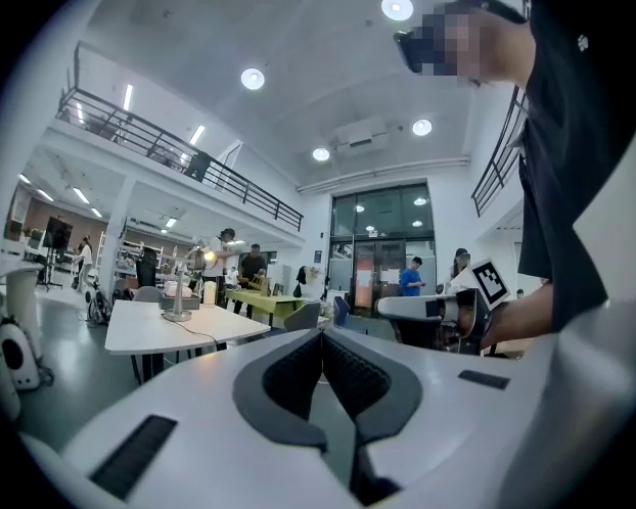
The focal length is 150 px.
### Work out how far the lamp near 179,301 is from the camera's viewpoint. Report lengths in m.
0.62 m

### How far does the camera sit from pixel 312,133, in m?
4.16 m

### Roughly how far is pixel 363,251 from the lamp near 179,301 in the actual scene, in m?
4.91 m

